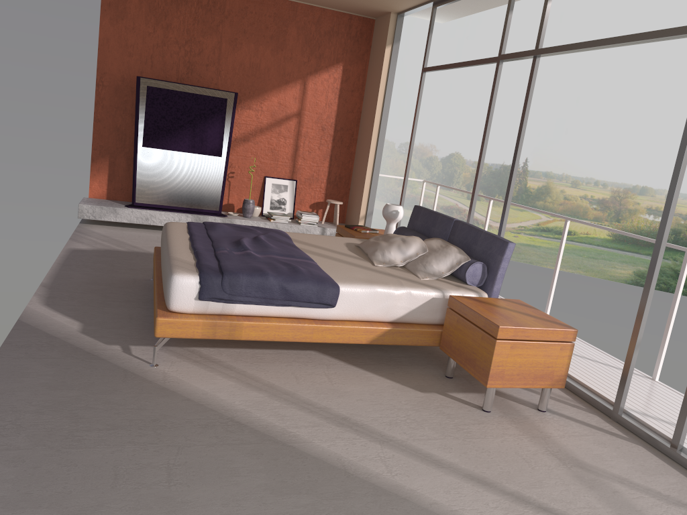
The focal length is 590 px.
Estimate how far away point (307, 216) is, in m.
8.154
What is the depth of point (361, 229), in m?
6.343
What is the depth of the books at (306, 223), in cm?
819.2
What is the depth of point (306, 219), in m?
8.165
